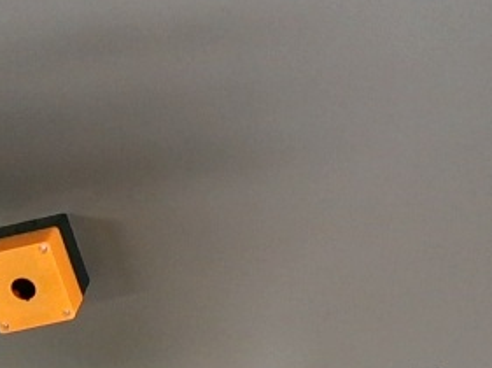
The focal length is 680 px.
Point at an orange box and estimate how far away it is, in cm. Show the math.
Pixel: (28, 267)
Endpoints: (14, 225), (47, 323)
Size in the image = √((47 − 14)² + (323 − 225)²) = 103 px
Actual size ≈ 9.6 cm
Distance from the camera = focal length × actual size ÷ size in the image = 680 × 9.6 ÷ 103 = 63.4 cm
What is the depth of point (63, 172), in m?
0.632
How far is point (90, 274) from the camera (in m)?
0.664
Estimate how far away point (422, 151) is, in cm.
62.8
